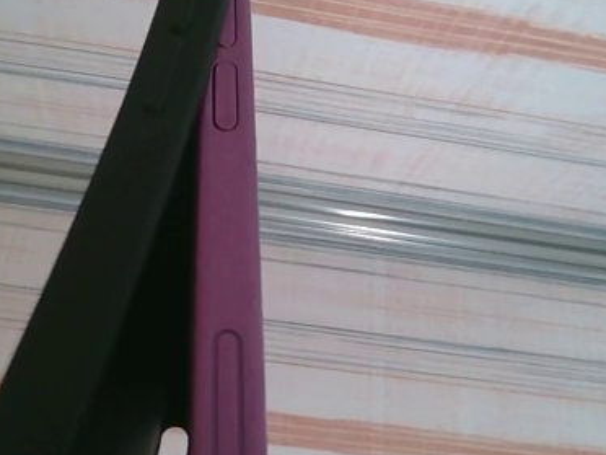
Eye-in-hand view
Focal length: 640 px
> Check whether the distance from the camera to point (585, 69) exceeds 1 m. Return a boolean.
false
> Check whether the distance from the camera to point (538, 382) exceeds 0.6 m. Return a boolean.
true
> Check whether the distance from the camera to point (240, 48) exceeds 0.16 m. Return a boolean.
false
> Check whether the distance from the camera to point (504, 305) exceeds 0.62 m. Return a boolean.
true
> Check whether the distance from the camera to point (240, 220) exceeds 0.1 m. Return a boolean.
false
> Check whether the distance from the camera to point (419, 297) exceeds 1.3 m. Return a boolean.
false
